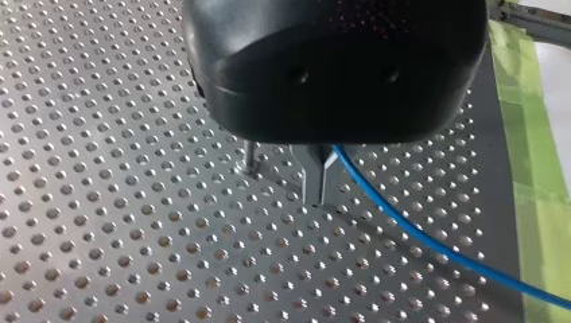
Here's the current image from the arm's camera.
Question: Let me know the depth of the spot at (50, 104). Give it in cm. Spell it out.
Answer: thirty-four centimetres

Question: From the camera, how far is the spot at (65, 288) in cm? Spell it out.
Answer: twenty-six centimetres

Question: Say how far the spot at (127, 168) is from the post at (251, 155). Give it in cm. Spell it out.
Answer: ten centimetres

